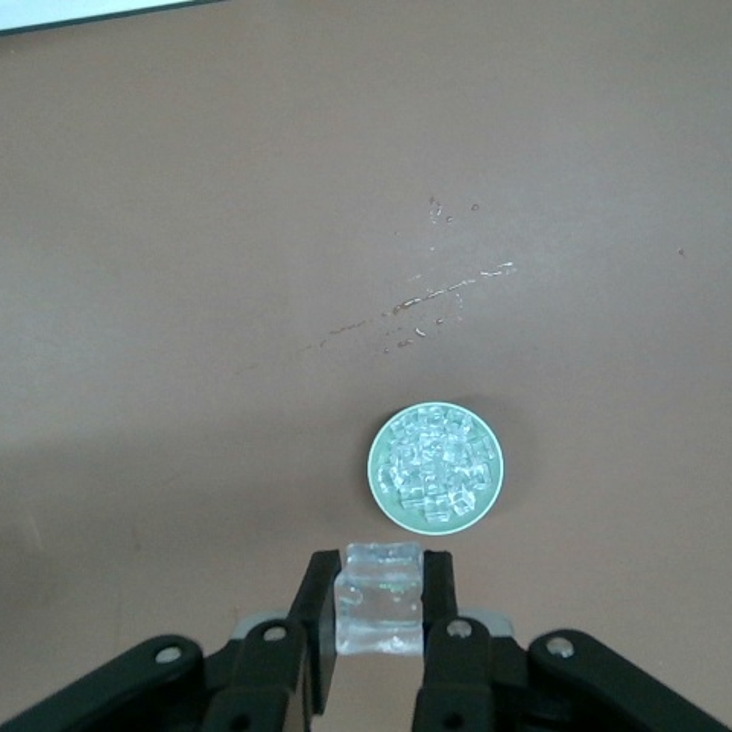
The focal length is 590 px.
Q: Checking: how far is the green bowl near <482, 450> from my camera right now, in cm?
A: About 60.1 centimetres
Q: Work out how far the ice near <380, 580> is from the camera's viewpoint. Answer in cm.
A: About 14.9 centimetres
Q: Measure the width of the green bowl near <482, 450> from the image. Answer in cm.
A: About 13.5 centimetres
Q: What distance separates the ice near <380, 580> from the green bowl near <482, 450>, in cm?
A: About 45.9 centimetres
